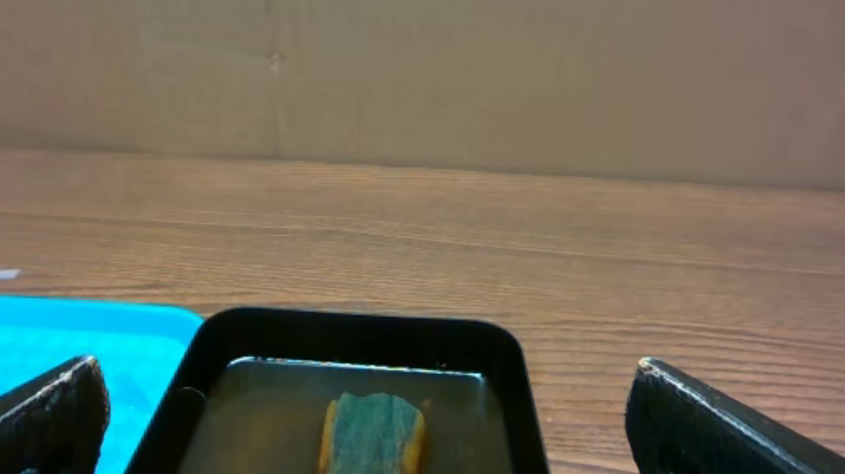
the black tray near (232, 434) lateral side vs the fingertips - Left.
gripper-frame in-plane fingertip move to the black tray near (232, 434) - 73 mm to the left, then 174 mm down.
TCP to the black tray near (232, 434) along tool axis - 140 mm.
